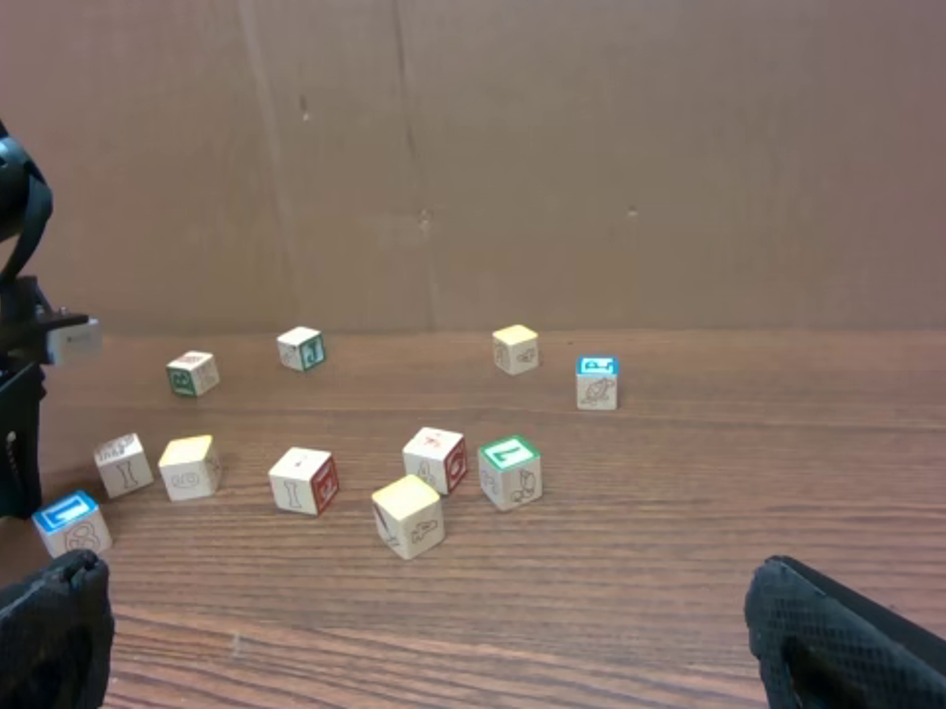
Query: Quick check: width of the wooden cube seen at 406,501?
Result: 4.1 centimetres
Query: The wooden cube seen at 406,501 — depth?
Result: 36.3 centimetres
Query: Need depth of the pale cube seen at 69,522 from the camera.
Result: 37.2 centimetres
